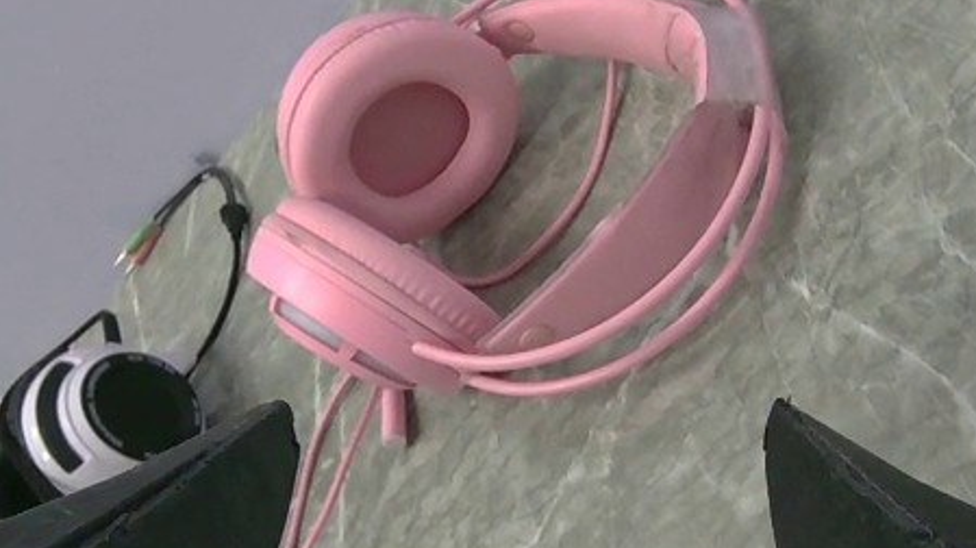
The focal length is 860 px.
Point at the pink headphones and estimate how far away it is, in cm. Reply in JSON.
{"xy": [401, 103], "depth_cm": 36.1}
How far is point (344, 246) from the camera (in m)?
0.300
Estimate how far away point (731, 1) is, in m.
0.305
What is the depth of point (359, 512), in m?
0.390
